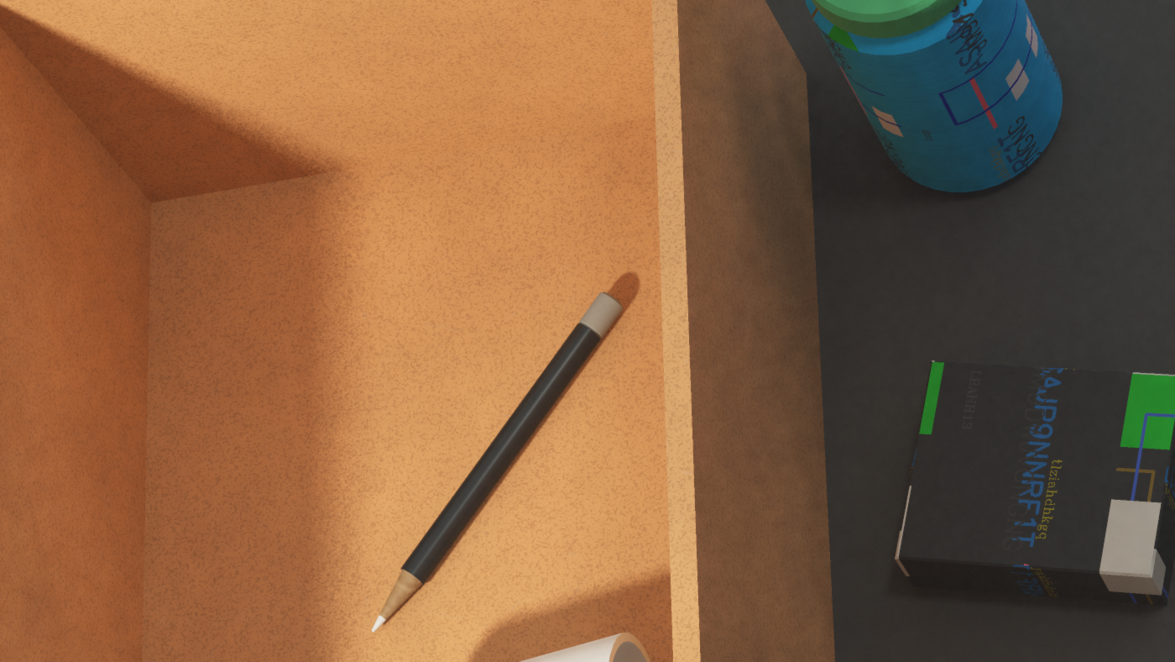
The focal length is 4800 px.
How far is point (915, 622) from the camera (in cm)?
162.0
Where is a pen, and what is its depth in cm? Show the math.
Position in the image: (502, 451)
Edges: (372, 631), (613, 297)
Apparent size = sqrt((613 - 372)**2 + (631 - 297)**2) = 412 px
True size ~ 14.5 cm
Depth = focal length * true size / apparent size = 4800 * 14.5 / 412 = 168.9 cm
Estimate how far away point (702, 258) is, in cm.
153.0
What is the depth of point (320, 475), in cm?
171.1
